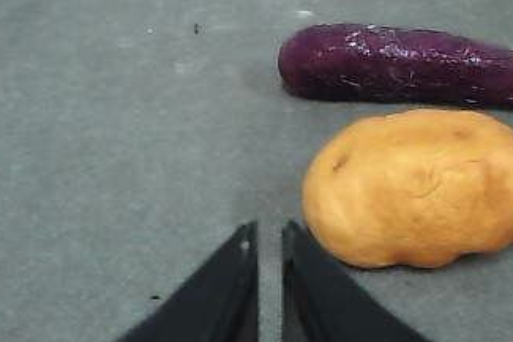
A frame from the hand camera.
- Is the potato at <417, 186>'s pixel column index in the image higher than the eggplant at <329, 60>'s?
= yes
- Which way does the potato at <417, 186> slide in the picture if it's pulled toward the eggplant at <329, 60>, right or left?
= left
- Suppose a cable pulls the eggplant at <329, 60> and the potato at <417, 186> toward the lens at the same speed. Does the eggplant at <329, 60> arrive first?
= no
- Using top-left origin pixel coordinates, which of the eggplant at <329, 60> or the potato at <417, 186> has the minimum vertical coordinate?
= the eggplant
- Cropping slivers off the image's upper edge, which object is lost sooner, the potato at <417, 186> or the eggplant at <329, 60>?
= the eggplant
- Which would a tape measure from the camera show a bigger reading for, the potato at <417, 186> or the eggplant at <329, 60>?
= the eggplant
